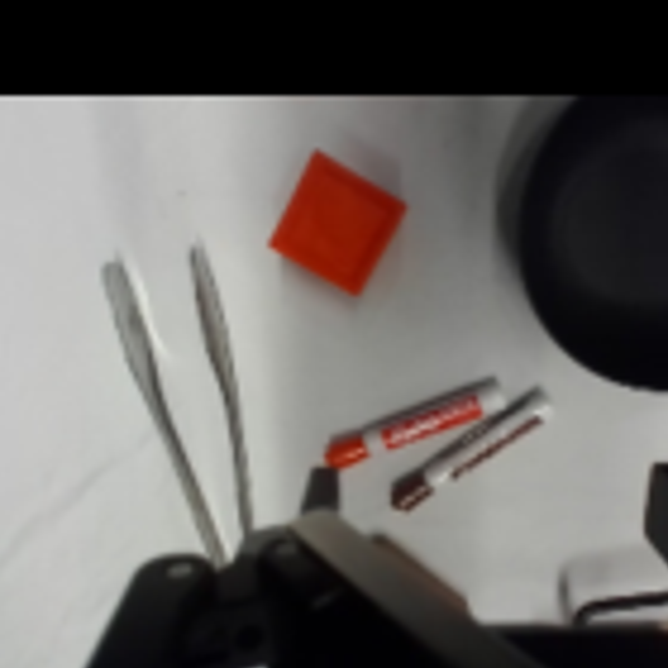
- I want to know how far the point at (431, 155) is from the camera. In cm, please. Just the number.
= 35.6
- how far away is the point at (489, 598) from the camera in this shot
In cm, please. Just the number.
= 39.8
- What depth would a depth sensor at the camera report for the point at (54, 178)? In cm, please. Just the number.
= 37.4
